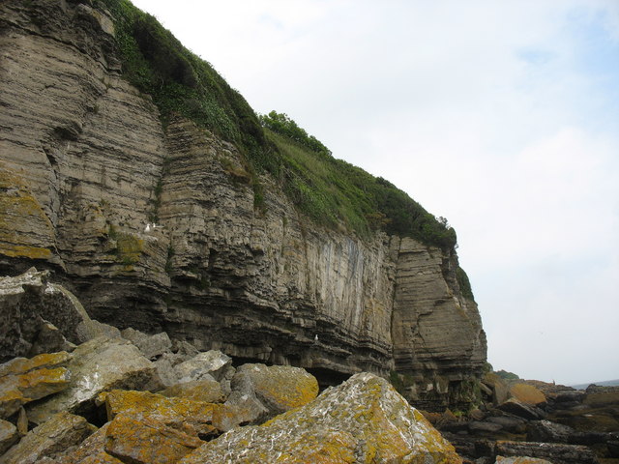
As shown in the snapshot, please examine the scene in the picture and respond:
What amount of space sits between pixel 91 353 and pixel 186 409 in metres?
2.56

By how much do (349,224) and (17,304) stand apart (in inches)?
970

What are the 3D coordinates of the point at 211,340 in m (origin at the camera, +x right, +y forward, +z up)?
(-3.68, 18.72, -4.08)

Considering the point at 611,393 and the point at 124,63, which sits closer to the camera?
the point at 124,63

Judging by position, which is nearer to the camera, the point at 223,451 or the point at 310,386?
the point at 223,451

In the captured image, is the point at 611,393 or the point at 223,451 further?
the point at 611,393

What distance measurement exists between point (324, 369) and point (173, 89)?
15.3 meters

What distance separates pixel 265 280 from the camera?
65.7 feet

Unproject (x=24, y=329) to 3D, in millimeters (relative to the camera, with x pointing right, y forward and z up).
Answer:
(-5006, 8781, -1708)

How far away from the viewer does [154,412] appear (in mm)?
7406

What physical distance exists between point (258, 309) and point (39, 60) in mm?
11433

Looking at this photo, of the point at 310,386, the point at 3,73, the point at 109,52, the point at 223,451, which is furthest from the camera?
the point at 109,52

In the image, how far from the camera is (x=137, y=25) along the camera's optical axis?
64.9ft

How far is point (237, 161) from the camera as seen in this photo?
67.0 ft

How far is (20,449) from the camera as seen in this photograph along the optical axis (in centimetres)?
661

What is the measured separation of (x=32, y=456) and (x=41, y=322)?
3161 mm

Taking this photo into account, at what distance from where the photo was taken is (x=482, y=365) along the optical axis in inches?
1658

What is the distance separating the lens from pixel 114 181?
16922mm

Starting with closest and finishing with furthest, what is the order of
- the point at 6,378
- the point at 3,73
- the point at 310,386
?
the point at 6,378
the point at 310,386
the point at 3,73

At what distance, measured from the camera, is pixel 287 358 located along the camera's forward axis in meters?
23.4

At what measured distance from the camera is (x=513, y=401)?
34.7 metres

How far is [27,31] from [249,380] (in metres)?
13.3

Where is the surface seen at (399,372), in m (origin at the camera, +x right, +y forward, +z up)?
(6.54, 36.16, -10.18)
